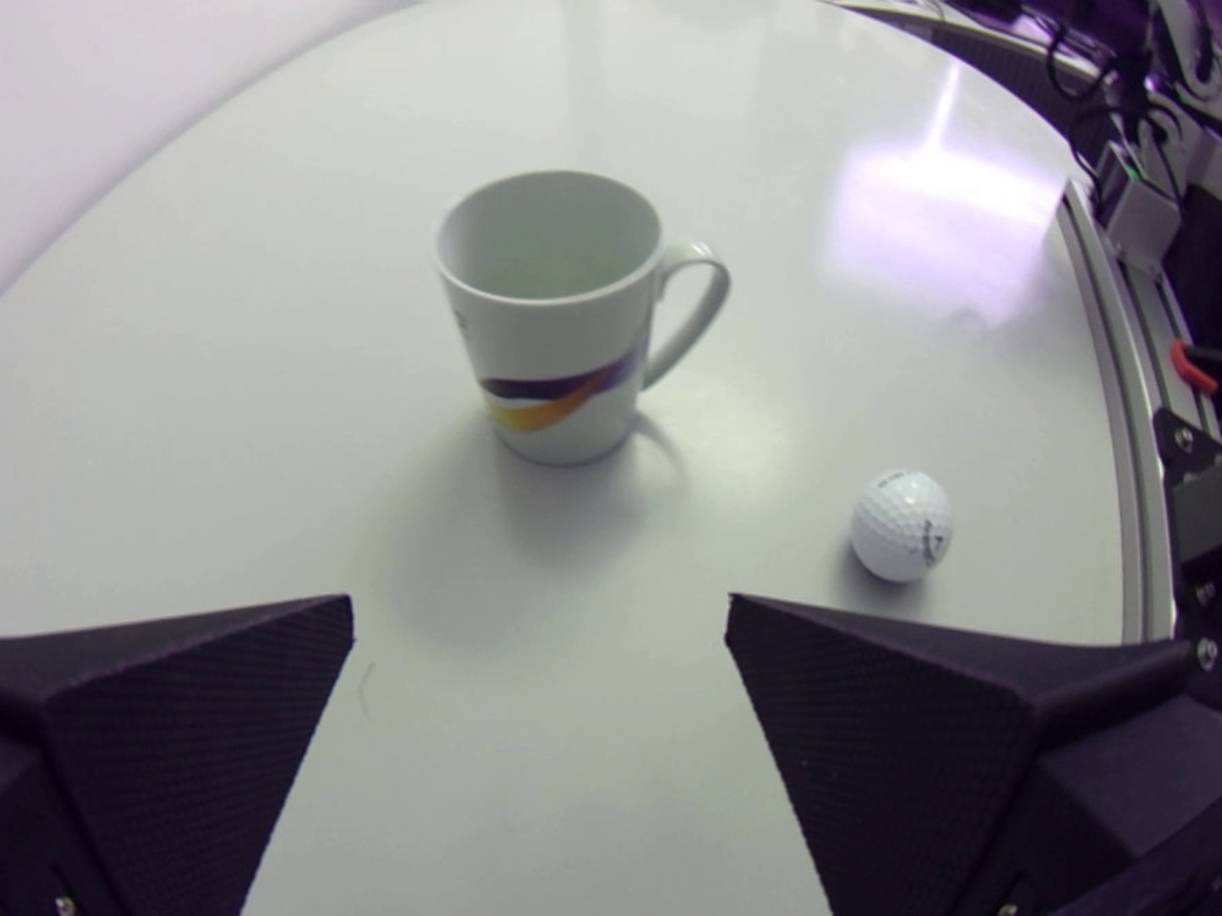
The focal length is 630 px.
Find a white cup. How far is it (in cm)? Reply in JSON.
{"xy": [558, 265], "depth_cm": 24.8}
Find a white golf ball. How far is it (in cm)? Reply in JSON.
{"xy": [900, 525], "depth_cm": 19.9}
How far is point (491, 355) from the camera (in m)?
0.21
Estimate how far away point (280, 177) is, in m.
0.45
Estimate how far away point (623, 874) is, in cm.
17.3
